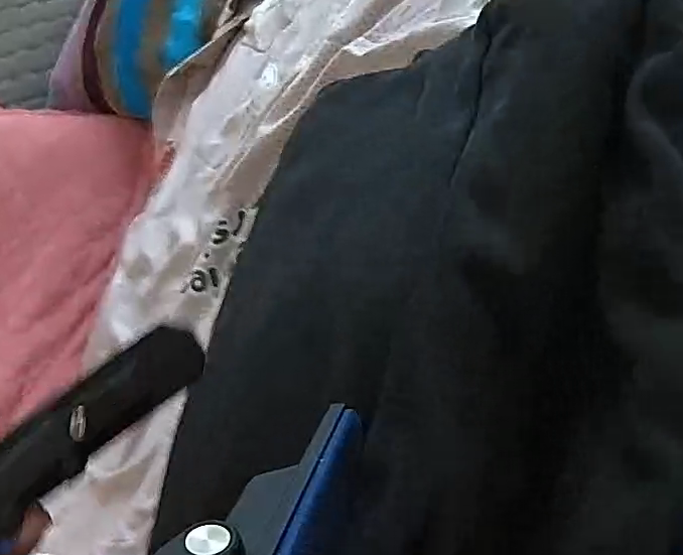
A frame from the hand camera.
point [27, 238] distance from viewpoint	81 centimetres
point [46, 343] distance from viewpoint	77 centimetres
point [615, 486] distance from viewpoint	9 centimetres
point [541, 408] distance from viewpoint	10 centimetres
